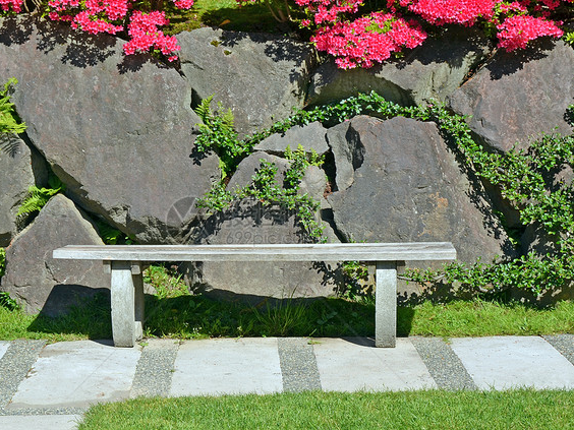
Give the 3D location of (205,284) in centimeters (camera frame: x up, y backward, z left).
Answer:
(-52, -616, 61)

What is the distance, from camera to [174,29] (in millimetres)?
6398

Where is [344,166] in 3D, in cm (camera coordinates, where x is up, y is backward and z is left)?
(37, -626, -43)

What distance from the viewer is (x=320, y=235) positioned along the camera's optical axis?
19.8ft

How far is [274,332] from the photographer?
5.73 m

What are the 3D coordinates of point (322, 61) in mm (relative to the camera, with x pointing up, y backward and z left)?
(1172, -6333, -266)

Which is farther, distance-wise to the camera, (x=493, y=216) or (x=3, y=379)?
(x=493, y=216)

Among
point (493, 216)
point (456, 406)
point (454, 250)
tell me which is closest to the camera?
point (456, 406)

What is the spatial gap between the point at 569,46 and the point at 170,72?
291 cm

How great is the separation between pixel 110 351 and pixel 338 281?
1.77 metres

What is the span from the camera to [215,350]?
17.6 feet

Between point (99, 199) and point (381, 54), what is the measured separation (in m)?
2.33

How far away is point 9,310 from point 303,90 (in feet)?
9.16

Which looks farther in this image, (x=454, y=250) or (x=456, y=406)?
(x=454, y=250)

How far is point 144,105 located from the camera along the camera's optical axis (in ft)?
20.0

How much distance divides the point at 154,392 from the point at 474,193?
2.90 meters

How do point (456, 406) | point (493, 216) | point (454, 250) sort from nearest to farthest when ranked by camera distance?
point (456, 406) < point (454, 250) < point (493, 216)

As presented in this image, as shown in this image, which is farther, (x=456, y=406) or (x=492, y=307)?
(x=492, y=307)

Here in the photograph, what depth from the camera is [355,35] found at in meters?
6.02

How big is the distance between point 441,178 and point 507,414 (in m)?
2.35

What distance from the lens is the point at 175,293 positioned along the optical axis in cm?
625

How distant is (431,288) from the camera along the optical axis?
6.15 meters

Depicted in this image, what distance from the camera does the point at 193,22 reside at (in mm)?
6519
